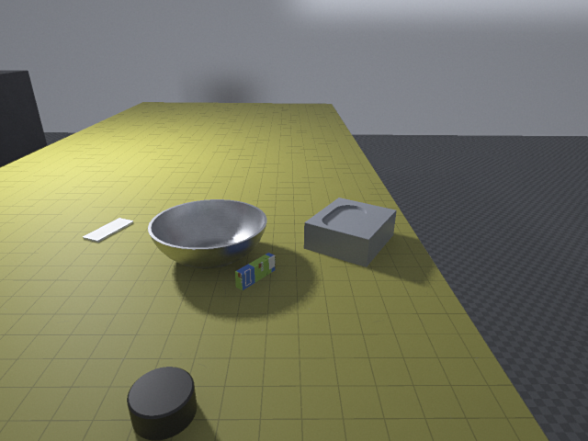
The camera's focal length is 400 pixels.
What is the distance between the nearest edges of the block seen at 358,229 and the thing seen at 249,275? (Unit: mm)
62 millimeters
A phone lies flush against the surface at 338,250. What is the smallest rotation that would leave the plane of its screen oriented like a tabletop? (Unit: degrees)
90 deg
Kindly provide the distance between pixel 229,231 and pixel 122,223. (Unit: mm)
158 millimeters
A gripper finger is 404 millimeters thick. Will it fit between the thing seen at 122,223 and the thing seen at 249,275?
no
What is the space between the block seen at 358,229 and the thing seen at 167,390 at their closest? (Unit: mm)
238 millimeters
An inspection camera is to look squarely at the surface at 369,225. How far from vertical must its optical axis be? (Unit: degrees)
0 deg
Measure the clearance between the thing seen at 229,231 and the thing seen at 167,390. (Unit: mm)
136 millimeters
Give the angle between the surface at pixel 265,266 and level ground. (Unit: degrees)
89 deg
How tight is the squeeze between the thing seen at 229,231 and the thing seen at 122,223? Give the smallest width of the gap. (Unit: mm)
91 millimeters
